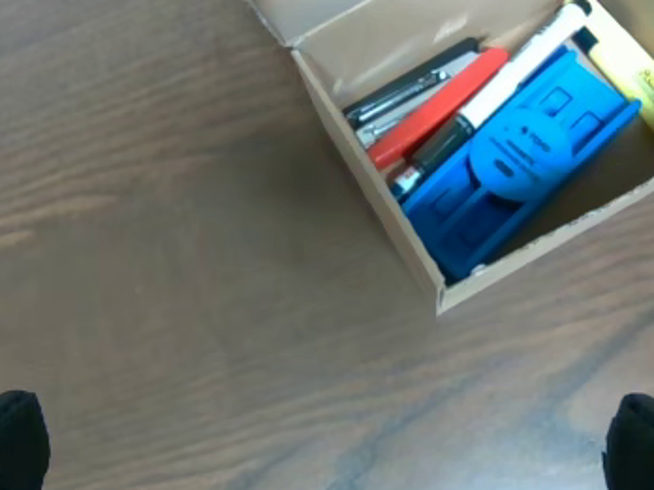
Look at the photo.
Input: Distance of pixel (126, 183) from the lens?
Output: 39.8 cm
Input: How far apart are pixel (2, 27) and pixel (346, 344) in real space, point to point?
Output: 35.1 cm
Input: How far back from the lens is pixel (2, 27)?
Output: 44.7 cm
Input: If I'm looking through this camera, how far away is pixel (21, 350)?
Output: 38.4 cm
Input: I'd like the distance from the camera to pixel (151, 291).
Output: 37.8 cm
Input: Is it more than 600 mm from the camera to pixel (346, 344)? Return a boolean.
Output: false
